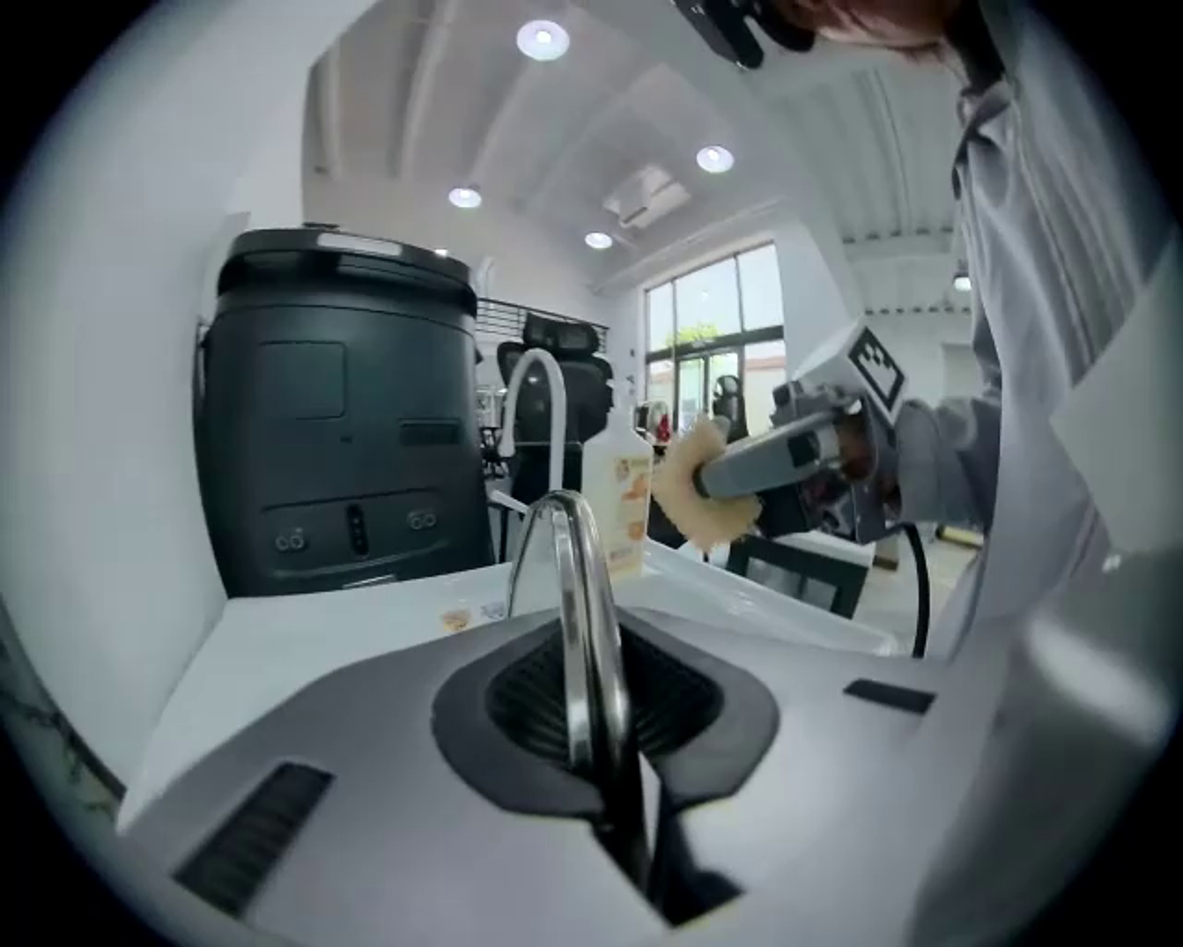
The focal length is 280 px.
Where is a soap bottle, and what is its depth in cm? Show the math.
Location: (618, 459)
Edges: (612, 579), (620, 398)
Size in the image = sqrt((620 - 612)**2 + (579 - 398)**2) = 181 px
Physical size ~ 27.6 cm
Distance from the camera = focal length * physical size / size in the image = 280 * 27.6 / 181 = 42.7 cm
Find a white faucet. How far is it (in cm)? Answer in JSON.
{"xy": [531, 356], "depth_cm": 39.4}
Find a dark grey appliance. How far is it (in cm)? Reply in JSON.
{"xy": [339, 448], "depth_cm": 35.6}
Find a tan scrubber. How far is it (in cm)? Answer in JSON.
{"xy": [705, 520], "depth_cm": 17.4}
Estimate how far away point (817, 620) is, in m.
0.28
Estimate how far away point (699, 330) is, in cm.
528.5
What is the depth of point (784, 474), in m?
0.15
